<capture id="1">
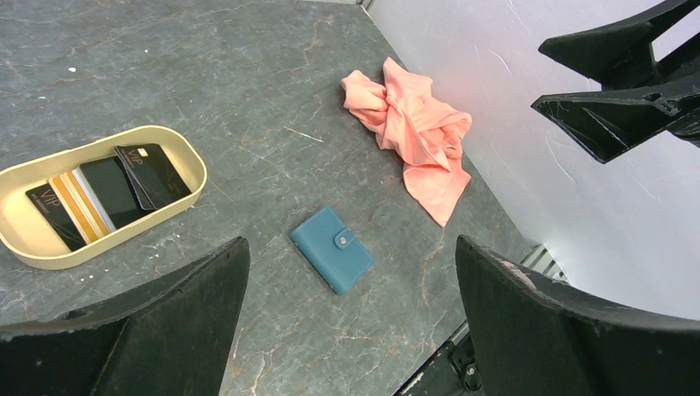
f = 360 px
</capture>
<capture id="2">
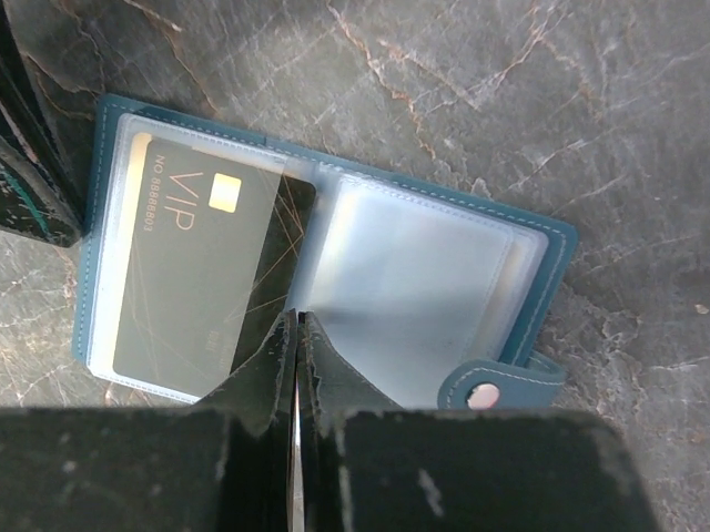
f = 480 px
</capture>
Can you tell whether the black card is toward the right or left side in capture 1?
Left
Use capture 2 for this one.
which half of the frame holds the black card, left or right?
Left
